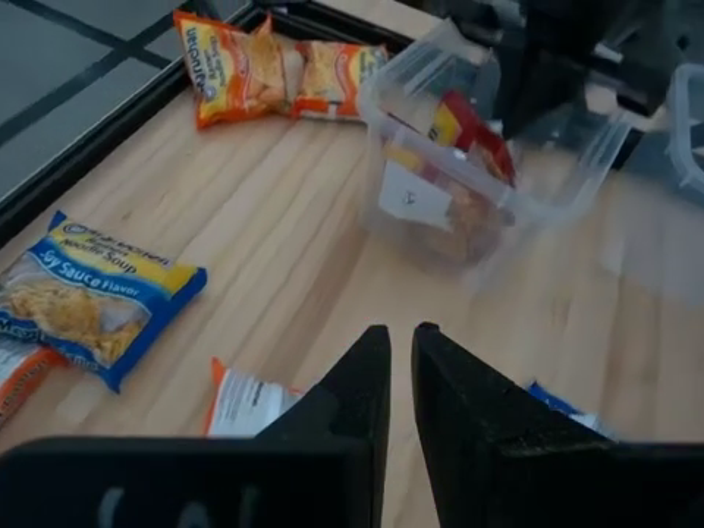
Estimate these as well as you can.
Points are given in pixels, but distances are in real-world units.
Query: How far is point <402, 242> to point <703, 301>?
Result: 33.1 centimetres.
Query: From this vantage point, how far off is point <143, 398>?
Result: 35.7 centimetres.
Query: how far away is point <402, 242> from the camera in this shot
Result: 45.3 centimetres.
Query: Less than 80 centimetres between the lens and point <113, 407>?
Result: Yes.
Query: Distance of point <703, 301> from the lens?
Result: 48.9 centimetres.
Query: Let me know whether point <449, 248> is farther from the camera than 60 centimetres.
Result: No.
